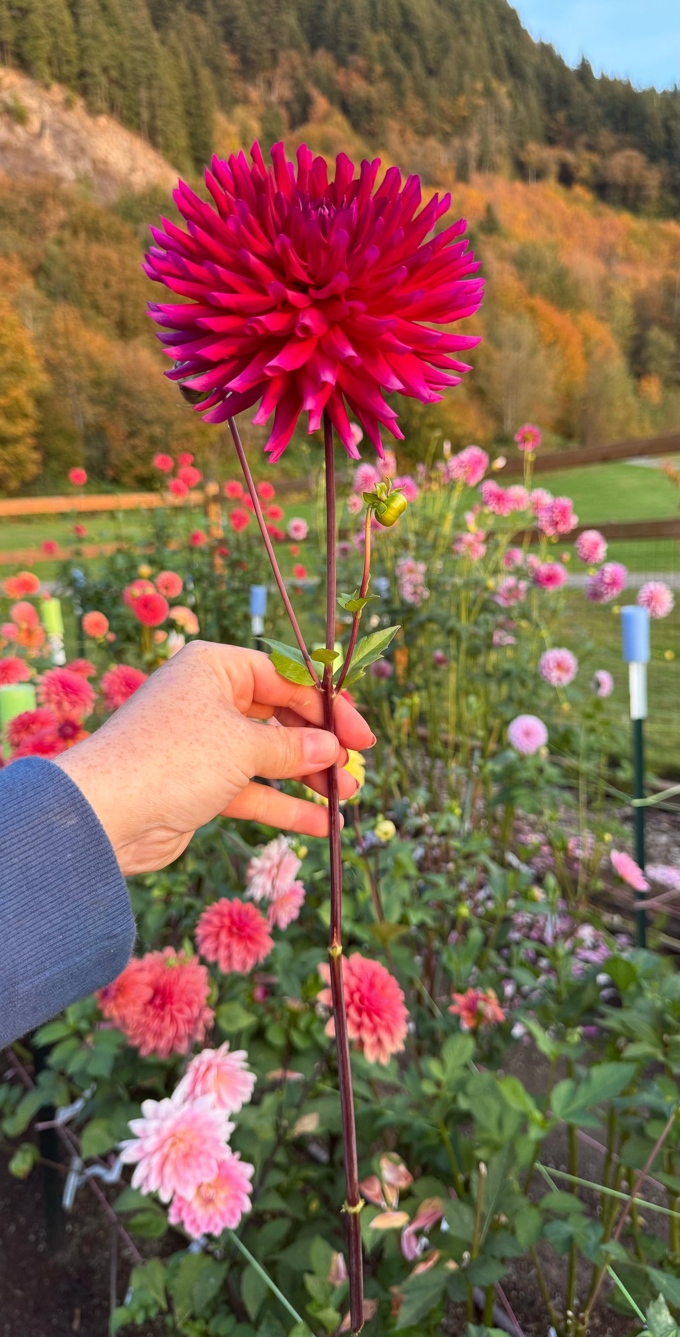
The real-world width of the magenta dahlia flower at pixel <311, 293> is close to 17cm.
Between the blue plant marker stake at pixel <637, 717> and the magenta dahlia flower at pixel <311, 293>, the lens is nearest to the magenta dahlia flower.
